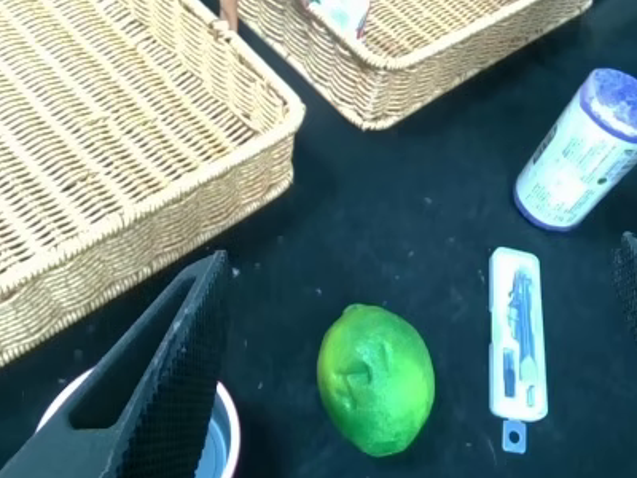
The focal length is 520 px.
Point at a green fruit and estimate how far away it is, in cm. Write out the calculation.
Position in the image: (376, 368)
Edges: (324, 341), (426, 417)
Apparent span = sqrt((426 - 324)**2 + (417 - 341)**2) = 127 px
Actual span ~ 6.9 cm
Depth = focal length * actual span / apparent span = 520 * 6.9 / 127 = 28.3 cm
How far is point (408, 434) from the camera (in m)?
0.273
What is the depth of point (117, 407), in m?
0.081
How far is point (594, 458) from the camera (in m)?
0.337
